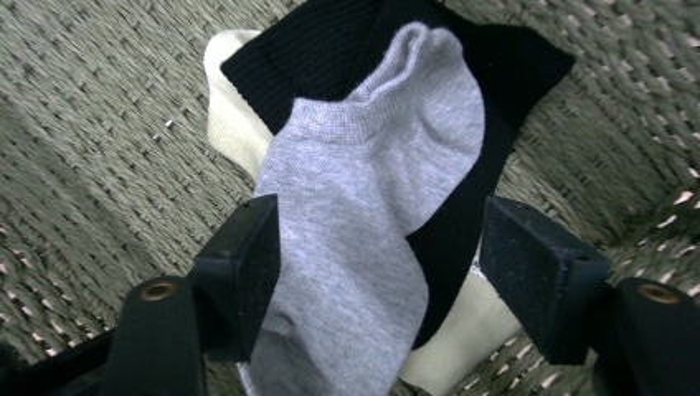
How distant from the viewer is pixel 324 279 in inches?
5.19

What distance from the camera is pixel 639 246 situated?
148 millimetres

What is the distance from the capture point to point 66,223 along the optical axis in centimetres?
18.5

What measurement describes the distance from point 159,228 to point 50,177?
63mm

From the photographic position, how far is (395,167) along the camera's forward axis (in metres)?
0.14

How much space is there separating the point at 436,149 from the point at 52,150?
19.2cm

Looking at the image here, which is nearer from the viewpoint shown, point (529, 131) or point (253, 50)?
point (253, 50)

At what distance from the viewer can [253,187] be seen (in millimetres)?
178

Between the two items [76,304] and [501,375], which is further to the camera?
[76,304]

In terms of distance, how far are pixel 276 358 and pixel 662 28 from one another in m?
0.17

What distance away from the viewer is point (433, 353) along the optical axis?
15.3 centimetres

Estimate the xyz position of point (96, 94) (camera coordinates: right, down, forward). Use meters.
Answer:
(-0.128, -0.052, 0.180)

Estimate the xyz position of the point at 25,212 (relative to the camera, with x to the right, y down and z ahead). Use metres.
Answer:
(-0.170, 0.008, 0.187)

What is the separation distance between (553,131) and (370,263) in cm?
10.8

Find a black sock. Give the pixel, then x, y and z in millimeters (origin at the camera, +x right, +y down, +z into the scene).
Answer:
(337, 50), at (-5, -59, 143)

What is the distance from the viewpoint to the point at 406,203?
0.463 feet

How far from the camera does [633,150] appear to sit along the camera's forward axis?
6.37 inches

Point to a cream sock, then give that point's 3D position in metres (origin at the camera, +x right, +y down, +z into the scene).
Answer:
(225, 116), at (-0.056, -0.037, 0.161)

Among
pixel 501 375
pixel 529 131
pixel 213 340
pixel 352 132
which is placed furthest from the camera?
pixel 529 131
